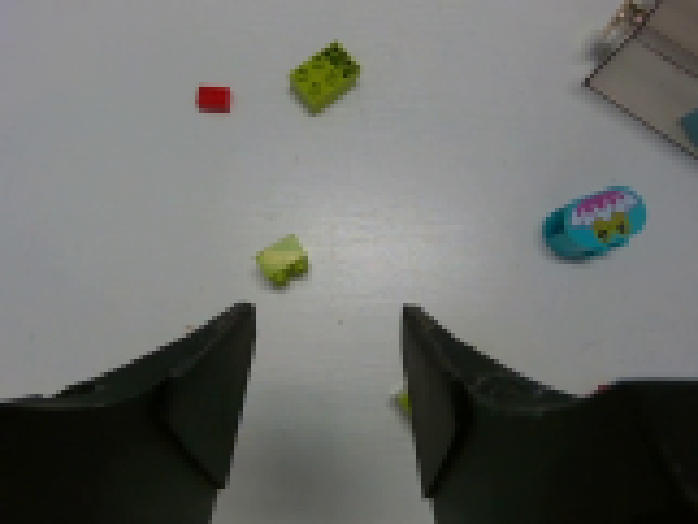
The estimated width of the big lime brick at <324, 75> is 5 centimetres.
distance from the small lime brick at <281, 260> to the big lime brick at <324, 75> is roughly 15 centimetres
